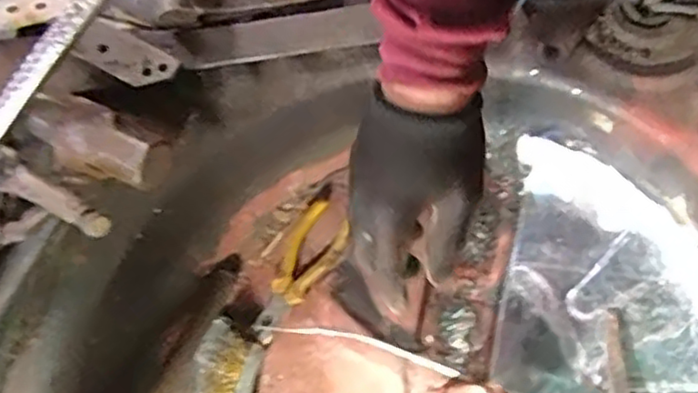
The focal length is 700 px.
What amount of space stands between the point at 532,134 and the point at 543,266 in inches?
5.43

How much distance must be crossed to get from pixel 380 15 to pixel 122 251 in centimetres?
33.3

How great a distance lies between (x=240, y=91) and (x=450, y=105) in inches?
11.08

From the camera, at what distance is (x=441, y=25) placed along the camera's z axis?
406 mm

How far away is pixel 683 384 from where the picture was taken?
631 millimetres

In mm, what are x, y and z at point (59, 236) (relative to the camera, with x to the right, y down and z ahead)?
(-243, 34, 615)

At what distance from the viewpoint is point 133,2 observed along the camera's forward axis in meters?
0.651

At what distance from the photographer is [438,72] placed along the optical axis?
419mm

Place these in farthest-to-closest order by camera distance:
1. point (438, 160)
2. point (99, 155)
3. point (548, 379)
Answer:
point (548, 379) → point (99, 155) → point (438, 160)

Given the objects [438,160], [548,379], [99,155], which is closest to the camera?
[438,160]

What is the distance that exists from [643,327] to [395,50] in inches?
15.65

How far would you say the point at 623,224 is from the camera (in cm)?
69.2

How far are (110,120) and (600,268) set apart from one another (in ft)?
1.565

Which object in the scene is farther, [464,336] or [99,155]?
[464,336]

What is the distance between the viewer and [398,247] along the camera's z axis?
44.6 cm

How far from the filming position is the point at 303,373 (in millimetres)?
696

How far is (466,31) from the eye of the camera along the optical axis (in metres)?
0.409

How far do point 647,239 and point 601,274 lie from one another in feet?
0.201

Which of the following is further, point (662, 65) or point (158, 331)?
point (158, 331)

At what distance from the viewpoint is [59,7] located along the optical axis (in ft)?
2.211

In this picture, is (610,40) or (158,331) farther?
(158,331)

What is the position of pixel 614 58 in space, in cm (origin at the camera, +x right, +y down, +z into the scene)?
(24.5, -12.7, 61.8)

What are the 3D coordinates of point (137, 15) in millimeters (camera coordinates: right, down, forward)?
(-189, -163, 646)
